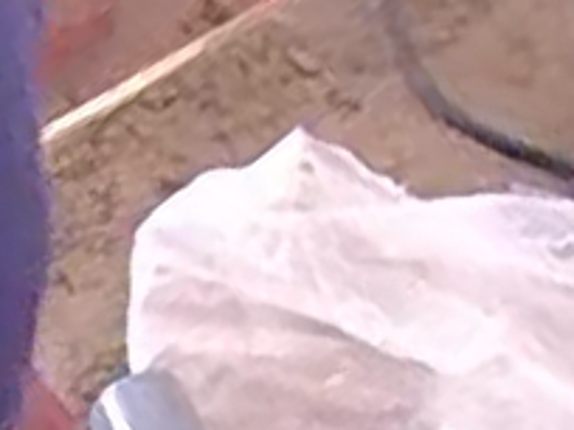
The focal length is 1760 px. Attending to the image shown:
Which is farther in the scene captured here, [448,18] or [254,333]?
[448,18]

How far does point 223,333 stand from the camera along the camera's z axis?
513 millimetres

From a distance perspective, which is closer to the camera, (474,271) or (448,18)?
(474,271)

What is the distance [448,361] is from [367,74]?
197mm

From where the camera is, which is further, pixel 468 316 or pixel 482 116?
pixel 482 116

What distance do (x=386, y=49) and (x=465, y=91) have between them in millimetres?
36

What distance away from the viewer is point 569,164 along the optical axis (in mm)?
627

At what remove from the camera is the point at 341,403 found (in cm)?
49.6

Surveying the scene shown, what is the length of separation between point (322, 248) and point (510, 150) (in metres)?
0.160

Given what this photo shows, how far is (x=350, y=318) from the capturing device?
47.4 centimetres

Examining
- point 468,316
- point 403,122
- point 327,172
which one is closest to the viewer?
point 468,316

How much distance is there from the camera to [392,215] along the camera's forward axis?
50.9 centimetres

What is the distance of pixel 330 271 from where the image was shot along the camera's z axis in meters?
0.479

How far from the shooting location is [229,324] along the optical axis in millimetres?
513

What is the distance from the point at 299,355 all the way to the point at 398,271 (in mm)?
42

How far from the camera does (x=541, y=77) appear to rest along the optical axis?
2.228 feet

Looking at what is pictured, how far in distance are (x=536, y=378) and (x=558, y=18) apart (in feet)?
0.845

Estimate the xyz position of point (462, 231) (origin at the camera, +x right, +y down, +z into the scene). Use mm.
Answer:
(50, 5, 505)

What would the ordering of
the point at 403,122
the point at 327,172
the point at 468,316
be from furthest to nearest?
the point at 403,122 → the point at 327,172 → the point at 468,316

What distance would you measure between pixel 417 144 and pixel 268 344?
0.146 meters

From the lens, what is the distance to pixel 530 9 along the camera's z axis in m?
0.705

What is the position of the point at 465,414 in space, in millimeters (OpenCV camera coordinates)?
(49, 55, 483)

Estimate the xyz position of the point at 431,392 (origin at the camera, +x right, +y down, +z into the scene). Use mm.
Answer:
(40, 49, 489)
